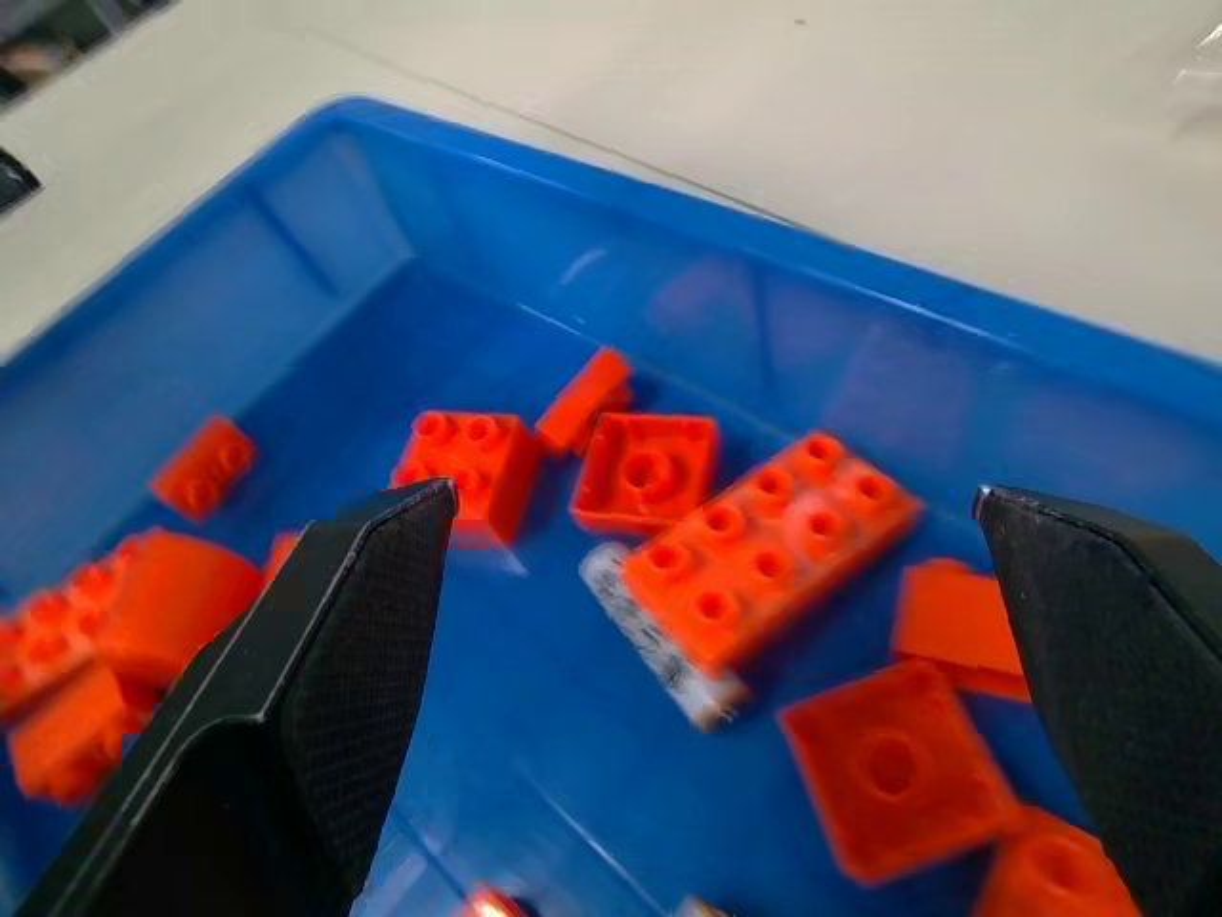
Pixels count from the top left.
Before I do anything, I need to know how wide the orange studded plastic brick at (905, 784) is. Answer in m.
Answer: around 0.031 metres
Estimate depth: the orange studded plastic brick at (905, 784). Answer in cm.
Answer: around 13.0 centimetres
